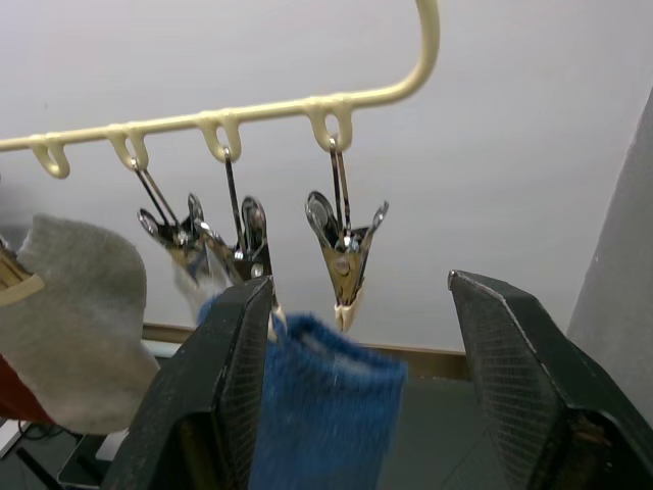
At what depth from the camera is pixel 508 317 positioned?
0.244ft

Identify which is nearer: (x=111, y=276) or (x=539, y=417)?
(x=539, y=417)

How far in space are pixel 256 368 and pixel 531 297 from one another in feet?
0.19

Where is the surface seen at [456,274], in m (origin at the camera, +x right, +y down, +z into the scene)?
(0.035, 0.009, 0.106)

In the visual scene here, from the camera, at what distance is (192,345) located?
0.232 ft

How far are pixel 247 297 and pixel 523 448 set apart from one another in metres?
0.06

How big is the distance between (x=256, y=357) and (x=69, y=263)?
28.0 centimetres

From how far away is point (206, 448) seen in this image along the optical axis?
6.0 centimetres

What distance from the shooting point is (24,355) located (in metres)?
0.30

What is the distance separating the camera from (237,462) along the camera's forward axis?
69 millimetres

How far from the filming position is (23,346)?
296 millimetres

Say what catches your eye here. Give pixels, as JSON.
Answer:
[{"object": "end clip", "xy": [343, 255]}, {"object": "hanging blue sock", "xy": [327, 409]}]

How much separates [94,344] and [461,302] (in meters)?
0.33

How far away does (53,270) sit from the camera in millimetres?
288

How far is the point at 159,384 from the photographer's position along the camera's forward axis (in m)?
0.07

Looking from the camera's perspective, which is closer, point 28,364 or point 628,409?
point 628,409

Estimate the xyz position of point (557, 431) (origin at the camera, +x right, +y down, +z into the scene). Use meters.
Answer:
(0.036, 0.029, 0.060)
